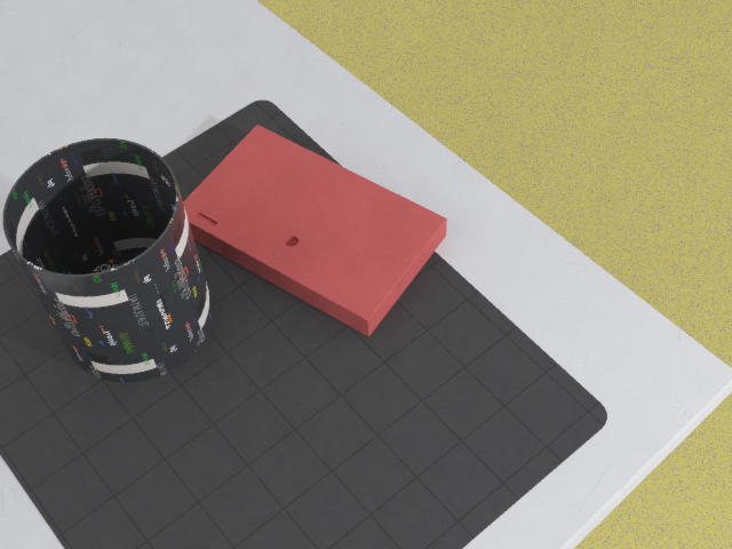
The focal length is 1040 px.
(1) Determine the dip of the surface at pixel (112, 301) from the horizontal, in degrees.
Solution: 90°
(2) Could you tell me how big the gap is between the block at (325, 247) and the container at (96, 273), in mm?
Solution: 22 millimeters
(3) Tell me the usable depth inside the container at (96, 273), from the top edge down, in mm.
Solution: 128 millimeters
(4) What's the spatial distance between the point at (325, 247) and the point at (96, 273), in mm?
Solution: 196 millimeters
